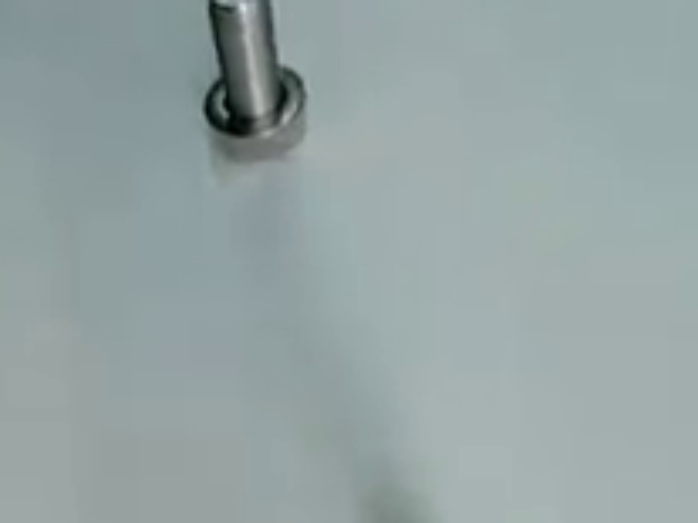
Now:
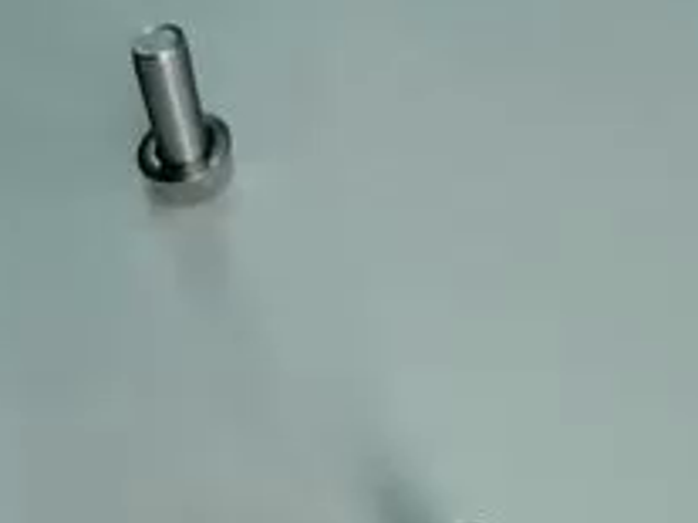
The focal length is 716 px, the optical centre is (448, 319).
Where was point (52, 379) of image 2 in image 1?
[94, 329]
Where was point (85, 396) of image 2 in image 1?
[128, 351]
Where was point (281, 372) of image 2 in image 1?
[332, 348]
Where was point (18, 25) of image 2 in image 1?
out of view
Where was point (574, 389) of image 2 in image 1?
[627, 400]
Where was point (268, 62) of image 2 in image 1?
[346, 16]
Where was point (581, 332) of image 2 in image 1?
[640, 341]
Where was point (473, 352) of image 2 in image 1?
[530, 349]
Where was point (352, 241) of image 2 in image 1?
[418, 217]
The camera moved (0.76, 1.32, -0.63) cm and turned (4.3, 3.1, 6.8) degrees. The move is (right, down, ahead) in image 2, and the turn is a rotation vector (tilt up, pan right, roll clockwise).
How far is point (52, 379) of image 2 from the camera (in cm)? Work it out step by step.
Match in image 1: (94, 329)
Lens distortion: too large to triangulate
Depth: about 21.3 cm
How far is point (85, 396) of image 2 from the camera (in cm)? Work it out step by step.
Match in image 1: (128, 351)
Lens distortion: too large to triangulate
Depth: about 21.1 cm
